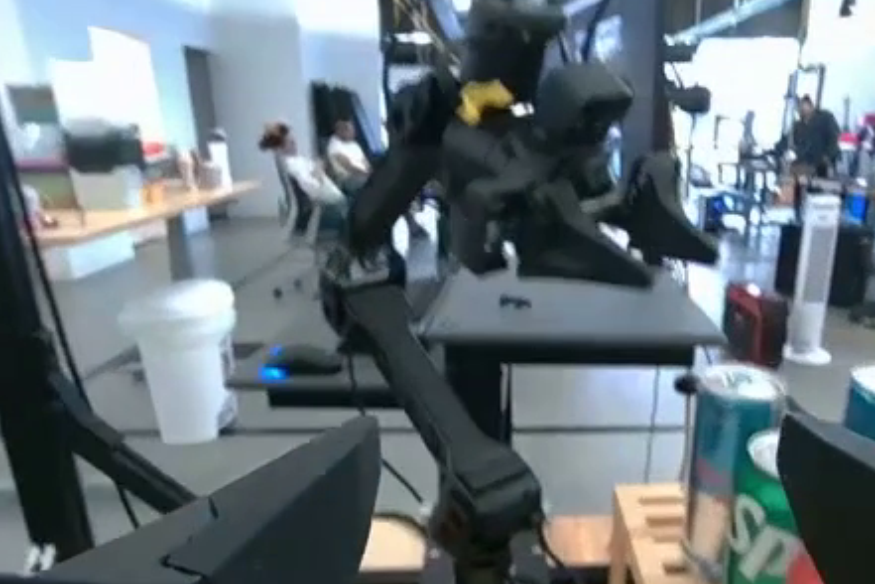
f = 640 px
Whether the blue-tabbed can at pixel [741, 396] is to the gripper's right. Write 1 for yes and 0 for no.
1
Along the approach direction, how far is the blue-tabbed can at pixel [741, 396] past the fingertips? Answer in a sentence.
The blue-tabbed can at pixel [741, 396] lies ahead of the gripper tips, along the gripper axis, by 23.5 cm.
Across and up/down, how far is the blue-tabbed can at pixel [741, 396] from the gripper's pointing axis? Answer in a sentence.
The sideways and vertical offset from the gripper's axis to the blue-tabbed can at pixel [741, 396] is 11.2 cm to the right and 11.0 cm down.
